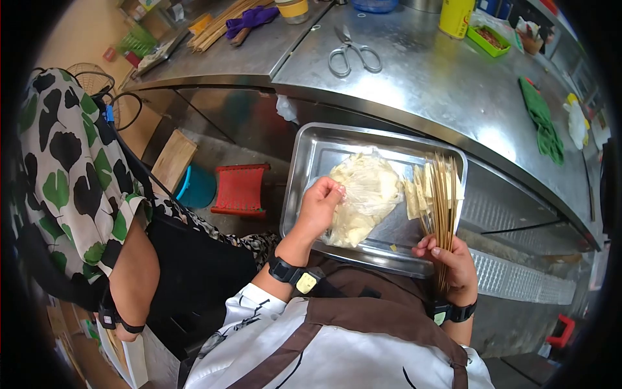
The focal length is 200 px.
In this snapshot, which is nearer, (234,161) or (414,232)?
(414,232)

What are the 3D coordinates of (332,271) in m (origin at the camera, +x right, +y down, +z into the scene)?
(0.041, 0.167, 0.378)

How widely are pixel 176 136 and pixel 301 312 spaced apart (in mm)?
1271

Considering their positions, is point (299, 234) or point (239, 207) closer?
point (299, 234)

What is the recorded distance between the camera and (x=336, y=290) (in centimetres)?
34.0

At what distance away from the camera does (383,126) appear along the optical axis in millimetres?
495

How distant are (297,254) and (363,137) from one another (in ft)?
1.031

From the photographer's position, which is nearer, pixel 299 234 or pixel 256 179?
pixel 299 234

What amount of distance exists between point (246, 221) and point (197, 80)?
84.8 cm

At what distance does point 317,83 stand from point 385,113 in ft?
0.554

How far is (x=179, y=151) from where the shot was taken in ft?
3.249

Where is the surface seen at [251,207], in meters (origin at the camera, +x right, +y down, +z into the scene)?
(-0.273, 0.086, 0.861)

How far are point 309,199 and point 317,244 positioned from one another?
0.177 metres

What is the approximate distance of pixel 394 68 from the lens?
340 millimetres

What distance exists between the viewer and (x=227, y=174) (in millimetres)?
921

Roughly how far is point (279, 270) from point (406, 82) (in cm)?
42.6

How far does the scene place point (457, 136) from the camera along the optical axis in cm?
34.2

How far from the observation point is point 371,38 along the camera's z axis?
1.223 ft

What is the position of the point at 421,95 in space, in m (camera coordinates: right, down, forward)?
(0.207, -0.177, 0.312)

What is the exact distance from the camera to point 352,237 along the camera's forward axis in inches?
15.41

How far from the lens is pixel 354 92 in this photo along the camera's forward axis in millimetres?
339

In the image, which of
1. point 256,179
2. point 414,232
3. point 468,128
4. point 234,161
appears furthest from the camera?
point 234,161

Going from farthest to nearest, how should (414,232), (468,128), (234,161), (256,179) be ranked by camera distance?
1. (234,161)
2. (256,179)
3. (414,232)
4. (468,128)
